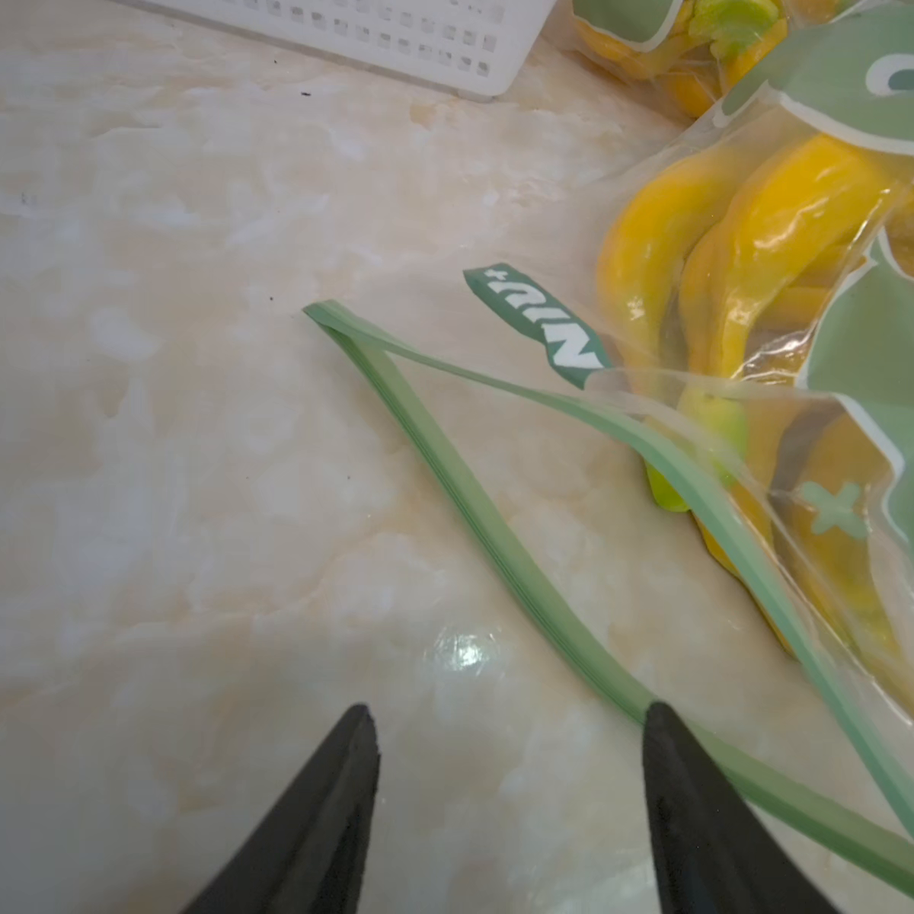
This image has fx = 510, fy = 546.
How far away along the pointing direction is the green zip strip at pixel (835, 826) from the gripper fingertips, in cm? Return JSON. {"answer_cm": 3}
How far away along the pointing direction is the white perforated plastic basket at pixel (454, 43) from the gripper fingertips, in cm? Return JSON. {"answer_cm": 25}
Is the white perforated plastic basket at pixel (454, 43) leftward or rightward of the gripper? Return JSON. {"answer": "left"}
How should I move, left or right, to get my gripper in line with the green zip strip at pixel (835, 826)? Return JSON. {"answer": "right"}
